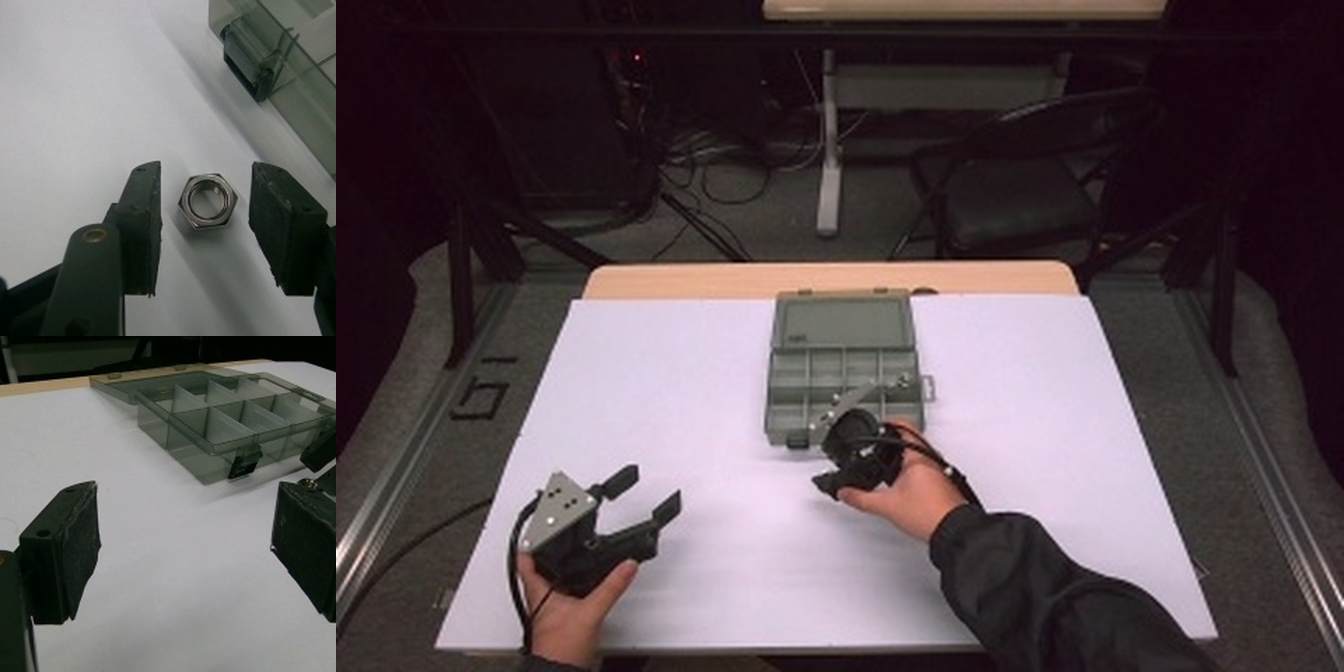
### Please report the distance between the lens and pixel <209, 17>.
[A] 0.033 m
[B] 0.091 m
[C] 0.152 m
[D] 0.055 m
[C] 0.152 m

### Let me know the depth of the hex nut at pixel <206, 200>.
[A] 0.128 m
[B] 0.220 m
[A] 0.128 m

### Camera-to-pixel <129, 157> range?
[A] 0.204 m
[B] 0.137 m
[C] 0.092 m
[B] 0.137 m

### depth from camera for pixel <276, 193>
[A] 0.363 m
[B] 0.079 m
[C] 0.169 m
[B] 0.079 m

### Report the depth value at pixel <226, 21>.
[A] 0.129 m
[B] 0.069 m
[A] 0.129 m

### What's the distance from my viewpoint to pixel <284, 49>?
[A] 0.103 m
[B] 0.011 m
[C] 0.023 m
[D] 0.049 m
[A] 0.103 m

